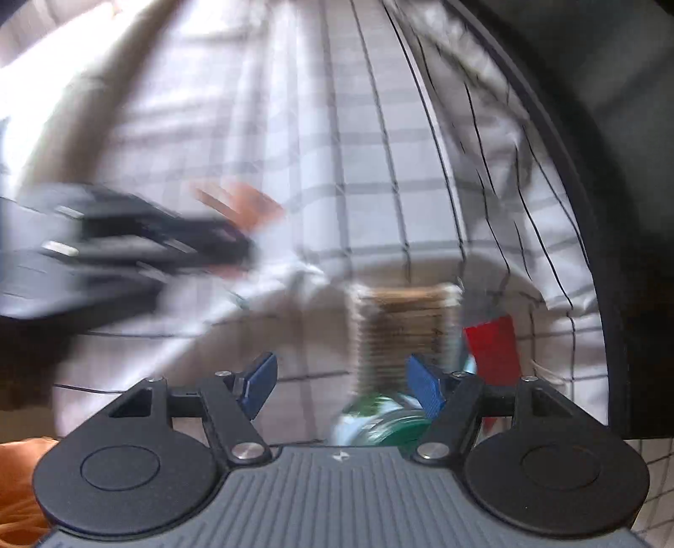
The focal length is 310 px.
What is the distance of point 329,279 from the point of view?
0.691 feet

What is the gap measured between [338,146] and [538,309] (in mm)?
218

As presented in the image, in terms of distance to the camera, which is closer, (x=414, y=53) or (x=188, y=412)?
(x=188, y=412)

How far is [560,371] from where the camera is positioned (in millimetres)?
230

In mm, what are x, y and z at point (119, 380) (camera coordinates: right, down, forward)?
(-178, 78, 200)

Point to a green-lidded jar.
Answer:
[378, 426]

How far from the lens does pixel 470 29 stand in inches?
9.70

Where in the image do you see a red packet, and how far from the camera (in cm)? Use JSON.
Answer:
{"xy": [493, 349], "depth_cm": 21.7}

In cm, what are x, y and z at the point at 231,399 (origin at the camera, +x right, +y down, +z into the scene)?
(-2.9, 3.1, 7.6)

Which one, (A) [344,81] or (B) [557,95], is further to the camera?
(A) [344,81]

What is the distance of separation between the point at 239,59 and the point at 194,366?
13.38 inches

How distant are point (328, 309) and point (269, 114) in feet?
0.652

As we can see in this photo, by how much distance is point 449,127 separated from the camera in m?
0.248

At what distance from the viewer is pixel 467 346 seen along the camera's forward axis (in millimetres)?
212

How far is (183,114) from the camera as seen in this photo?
26.9 centimetres

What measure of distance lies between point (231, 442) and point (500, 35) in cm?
35.6

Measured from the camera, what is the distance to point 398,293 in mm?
202

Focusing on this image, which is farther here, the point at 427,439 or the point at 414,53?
the point at 414,53

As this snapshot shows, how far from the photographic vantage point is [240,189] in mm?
247
